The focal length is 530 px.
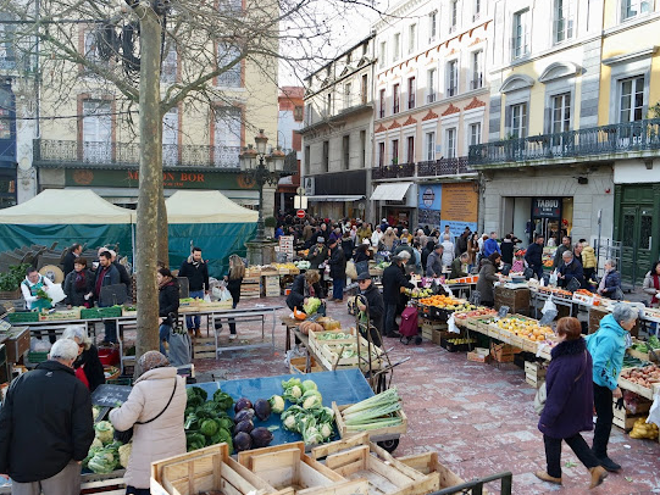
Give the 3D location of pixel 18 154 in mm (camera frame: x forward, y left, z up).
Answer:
(22907, 13059, 3925)

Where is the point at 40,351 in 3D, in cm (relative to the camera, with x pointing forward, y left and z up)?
(862, 456, -165)

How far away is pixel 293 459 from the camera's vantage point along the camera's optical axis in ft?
13.0

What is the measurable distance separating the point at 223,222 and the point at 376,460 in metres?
13.5

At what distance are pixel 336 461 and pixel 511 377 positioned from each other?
5.36 m

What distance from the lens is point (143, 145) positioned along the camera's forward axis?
584 centimetres

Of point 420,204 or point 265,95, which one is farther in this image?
point 420,204

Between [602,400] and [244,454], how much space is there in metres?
3.80

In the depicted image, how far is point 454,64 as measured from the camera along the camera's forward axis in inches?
1075

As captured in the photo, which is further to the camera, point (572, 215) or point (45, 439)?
point (572, 215)

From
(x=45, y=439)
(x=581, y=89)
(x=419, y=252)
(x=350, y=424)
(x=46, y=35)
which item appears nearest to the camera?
(x=45, y=439)

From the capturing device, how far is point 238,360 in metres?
9.41

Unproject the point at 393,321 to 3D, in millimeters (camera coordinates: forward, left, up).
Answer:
(10950, -1305, -1514)

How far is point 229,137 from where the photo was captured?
24.5 metres

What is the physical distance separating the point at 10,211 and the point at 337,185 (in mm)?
28830

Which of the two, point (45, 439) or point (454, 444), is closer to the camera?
point (45, 439)

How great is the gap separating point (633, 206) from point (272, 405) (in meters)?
16.0

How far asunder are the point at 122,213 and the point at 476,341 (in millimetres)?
10463

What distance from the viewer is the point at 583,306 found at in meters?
11.0

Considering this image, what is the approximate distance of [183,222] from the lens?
15.8m

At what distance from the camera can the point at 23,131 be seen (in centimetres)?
2267

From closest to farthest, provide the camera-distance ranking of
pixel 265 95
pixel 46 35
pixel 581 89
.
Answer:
pixel 46 35, pixel 581 89, pixel 265 95

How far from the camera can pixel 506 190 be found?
2274 cm
